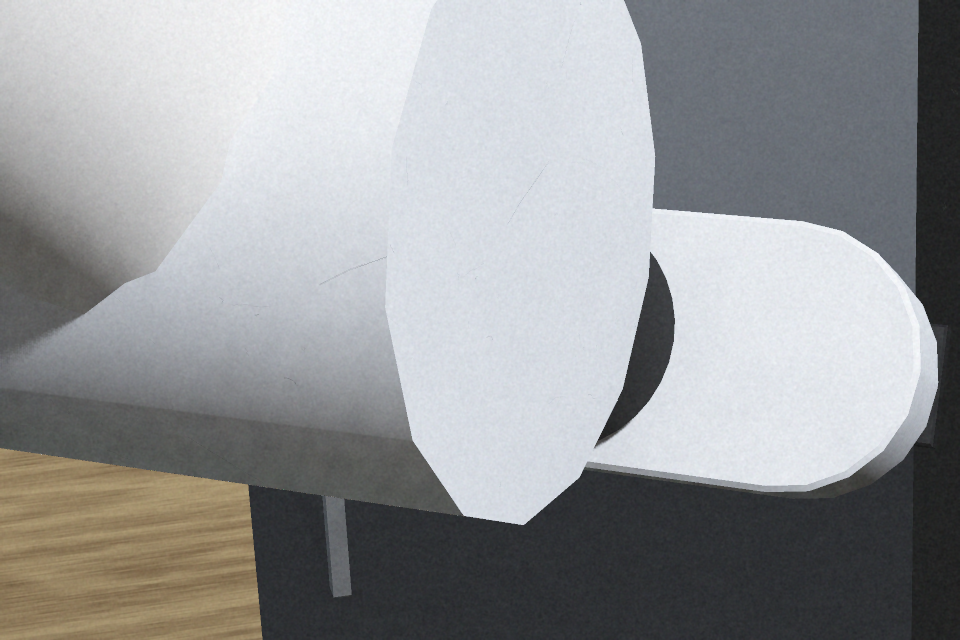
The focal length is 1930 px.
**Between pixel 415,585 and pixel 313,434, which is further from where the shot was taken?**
Pixel 415,585.

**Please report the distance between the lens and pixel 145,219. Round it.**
20 centimeters.

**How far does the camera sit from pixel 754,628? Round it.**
307 centimeters.

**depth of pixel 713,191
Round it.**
391 centimeters.

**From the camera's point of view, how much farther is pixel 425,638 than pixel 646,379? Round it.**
276 centimeters.

